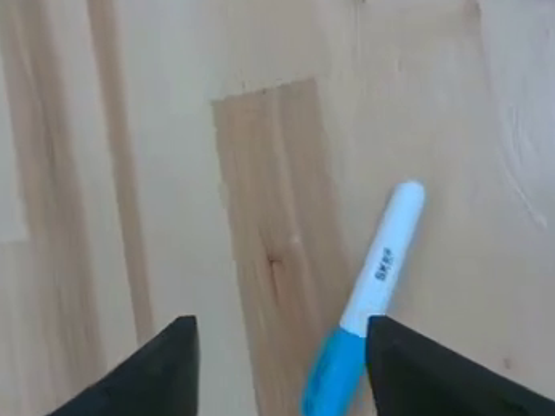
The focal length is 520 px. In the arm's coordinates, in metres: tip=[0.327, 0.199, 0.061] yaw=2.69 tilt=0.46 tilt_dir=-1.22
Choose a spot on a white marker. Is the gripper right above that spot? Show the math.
White marker: pixel (339, 367)
Going straight down, the gripper lands at: (331, 291)
Offset right in the image ≈ 0.004 m
Offset up in the image ≈ -0.024 m
Image right, in the arm's axes = (cos(yaw), sin(yaw)) = (cos(2.69), sin(2.69)) = (-0.900, 0.436)
Image up, in the arm's axes = (-sin(yaw), cos(yaw)) = (-0.436, -0.900)
Move = offset right × image right + offset up × image up = 0.004 × (-0.900, 0.436) + (-0.024) × (-0.436, -0.900) = (0.007, 0.023) m
New position = tip + move = (0.327, 0.199) + (0.007, 0.023) = (0.334, 0.222) m
Length of the move = √(0.007² + 0.023²) = 0.024 m
Lined up (within 0.02 m)? 0.024 ≥ 0.02, so no
